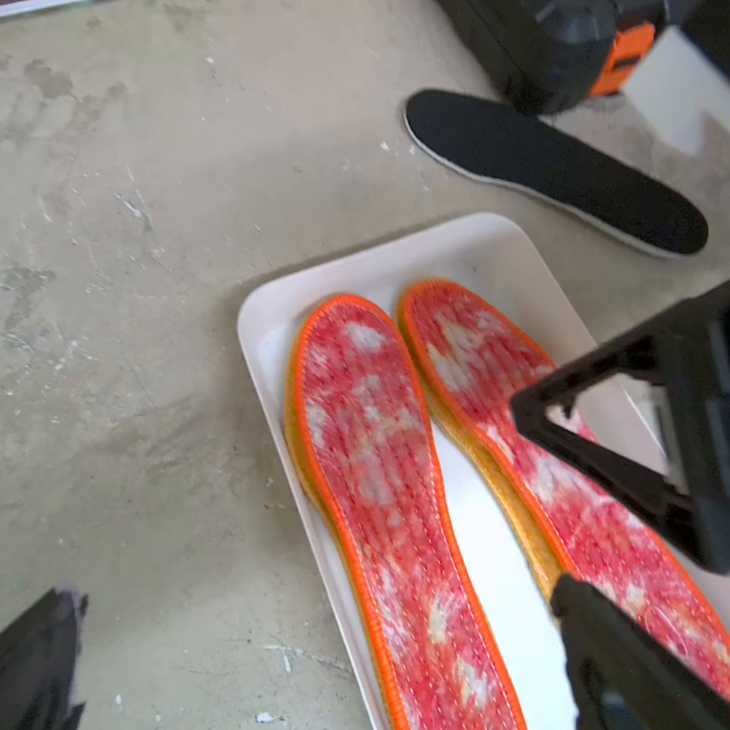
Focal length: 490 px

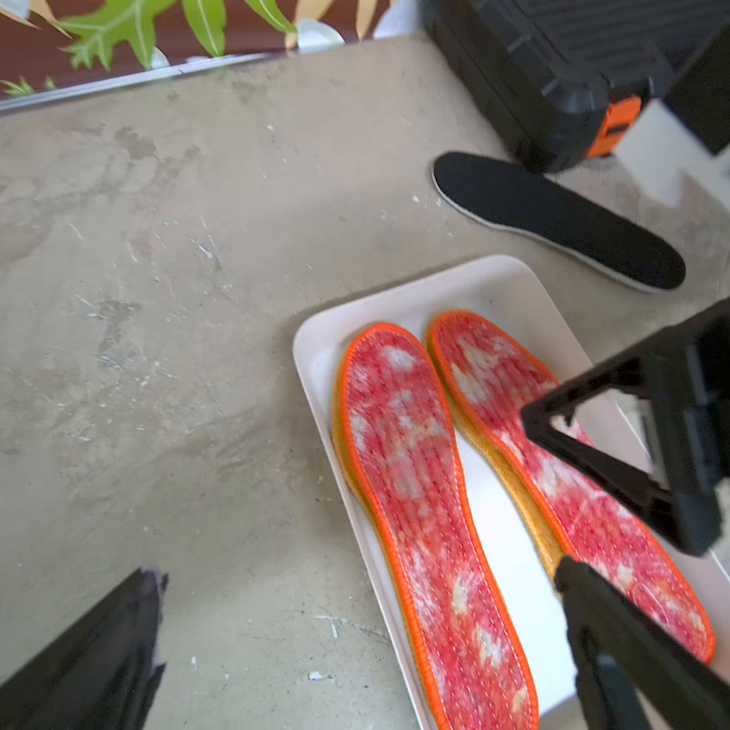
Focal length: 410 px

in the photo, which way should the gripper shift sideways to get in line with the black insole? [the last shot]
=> Right
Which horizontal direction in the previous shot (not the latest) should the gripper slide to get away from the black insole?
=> Left
